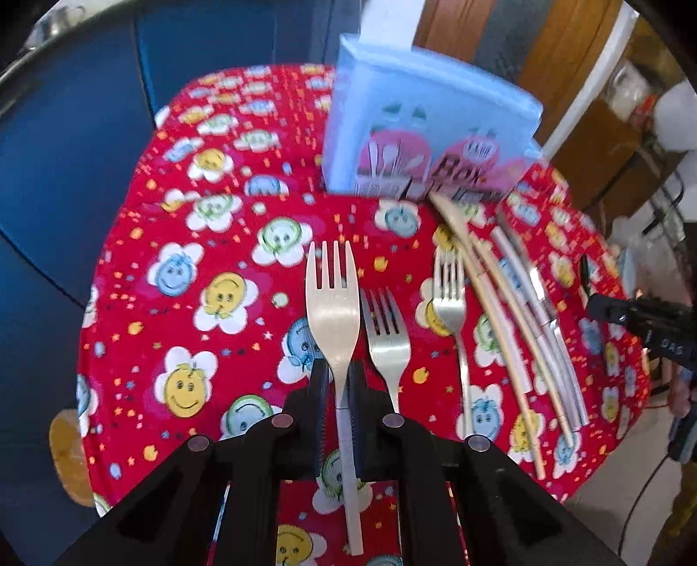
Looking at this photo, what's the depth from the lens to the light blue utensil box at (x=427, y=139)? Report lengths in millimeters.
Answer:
160
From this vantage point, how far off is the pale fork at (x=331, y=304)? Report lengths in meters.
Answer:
0.138
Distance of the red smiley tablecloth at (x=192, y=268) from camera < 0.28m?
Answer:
Yes.
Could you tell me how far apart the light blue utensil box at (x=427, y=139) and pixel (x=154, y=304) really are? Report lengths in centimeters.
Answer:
20.4
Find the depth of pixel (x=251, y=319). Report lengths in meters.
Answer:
0.144
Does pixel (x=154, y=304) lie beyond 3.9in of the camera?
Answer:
Yes.
